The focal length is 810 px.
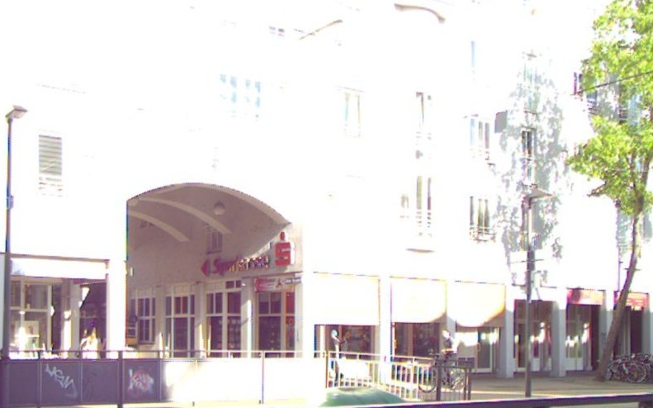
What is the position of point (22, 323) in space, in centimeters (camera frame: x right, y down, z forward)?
(-941, 345, 2401)

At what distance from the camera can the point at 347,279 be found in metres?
27.4

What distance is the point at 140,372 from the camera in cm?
1318

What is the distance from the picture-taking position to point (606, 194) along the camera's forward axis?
32.2 meters

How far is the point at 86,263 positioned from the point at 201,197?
7.63 metres

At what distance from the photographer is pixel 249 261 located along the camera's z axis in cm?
2773

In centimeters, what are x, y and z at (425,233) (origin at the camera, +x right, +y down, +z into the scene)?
(330, 102, 2974)

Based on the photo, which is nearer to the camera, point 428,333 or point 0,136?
point 0,136

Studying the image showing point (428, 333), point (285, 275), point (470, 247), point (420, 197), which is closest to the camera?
point (285, 275)

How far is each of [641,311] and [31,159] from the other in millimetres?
29018

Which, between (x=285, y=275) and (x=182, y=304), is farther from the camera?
(x=182, y=304)

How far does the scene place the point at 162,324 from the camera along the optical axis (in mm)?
32185

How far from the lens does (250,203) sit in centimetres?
2812

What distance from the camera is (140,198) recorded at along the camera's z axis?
97.2ft

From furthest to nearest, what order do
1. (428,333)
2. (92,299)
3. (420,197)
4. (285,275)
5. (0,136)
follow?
(92,299) → (428,333) → (420,197) → (285,275) → (0,136)

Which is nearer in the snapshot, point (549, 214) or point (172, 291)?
point (172, 291)

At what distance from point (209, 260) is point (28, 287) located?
8.49 metres

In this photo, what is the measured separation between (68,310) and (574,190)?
22.0m

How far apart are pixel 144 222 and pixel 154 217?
3005mm

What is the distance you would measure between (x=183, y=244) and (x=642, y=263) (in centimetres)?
2094

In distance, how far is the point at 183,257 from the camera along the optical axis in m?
31.0

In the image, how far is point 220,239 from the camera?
29236 millimetres

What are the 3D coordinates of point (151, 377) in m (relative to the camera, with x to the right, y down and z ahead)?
(-2.91, 2.78, 13.25)
